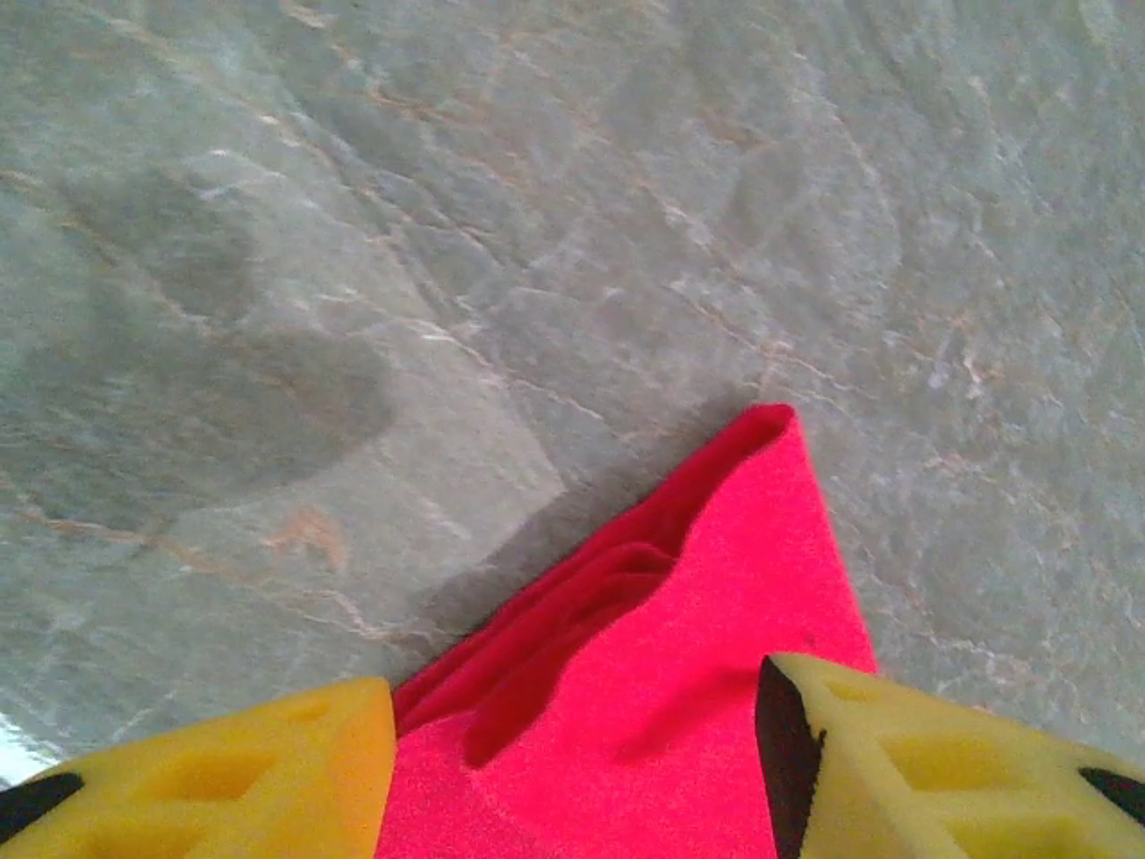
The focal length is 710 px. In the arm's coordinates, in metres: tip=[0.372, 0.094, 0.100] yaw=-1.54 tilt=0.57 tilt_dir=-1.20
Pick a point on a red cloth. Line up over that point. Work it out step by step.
Red cloth: at (582, 729)
Spot straight below the gripper: (383, 496)
Gap right in the picture ≈ 0.042 m
Gap up in the picture ≈ -0.068 m
Picture right, in the arm's axes = (cos(yaw), sin(yaw)) = (cos(-1.54), sin(-1.54)) = (0.031, -1.000)
Picture up, in the arm's axes = (-sin(yaw), cos(yaw)) = (1.000, 0.031)
Move = gap right × picture right + gap up × picture up = 0.042 × (0.031, -1.000) + (-0.068) × (1.000, 0.031) = (-0.067, -0.044) m
New position = tip + move = (0.372, 0.094) + (-0.067, -0.044) = (0.305, 0.050) m
Distance to move = √((-0.067)² + (-0.044)²) = 0.080 m
Lined up to begin with (within 0.02 m)? 0.080 ≥ 0.02, so no
